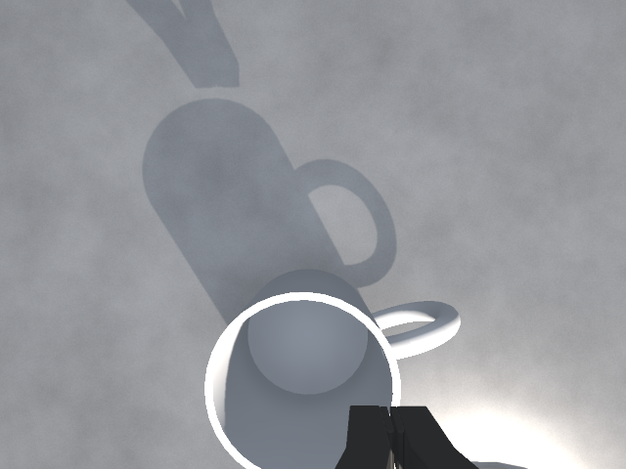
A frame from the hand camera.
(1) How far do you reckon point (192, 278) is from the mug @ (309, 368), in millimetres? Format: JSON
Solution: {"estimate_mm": 86}
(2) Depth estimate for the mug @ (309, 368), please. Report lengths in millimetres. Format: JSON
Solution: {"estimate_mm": 283}
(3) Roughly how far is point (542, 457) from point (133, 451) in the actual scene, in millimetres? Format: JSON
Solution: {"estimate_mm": 239}
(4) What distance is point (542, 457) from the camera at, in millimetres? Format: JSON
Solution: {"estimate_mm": 287}
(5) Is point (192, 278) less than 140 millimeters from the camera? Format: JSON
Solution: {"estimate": false}
